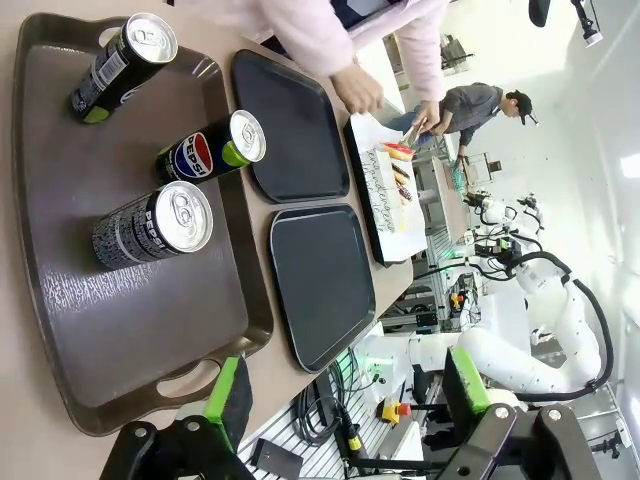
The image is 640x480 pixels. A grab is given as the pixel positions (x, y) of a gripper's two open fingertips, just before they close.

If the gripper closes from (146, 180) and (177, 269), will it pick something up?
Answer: Yes

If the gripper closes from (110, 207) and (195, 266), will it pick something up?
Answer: Yes

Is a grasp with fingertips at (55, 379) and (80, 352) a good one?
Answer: No

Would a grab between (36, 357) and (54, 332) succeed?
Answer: No

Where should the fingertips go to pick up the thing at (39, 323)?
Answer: [[25, 326], [52, 318]]

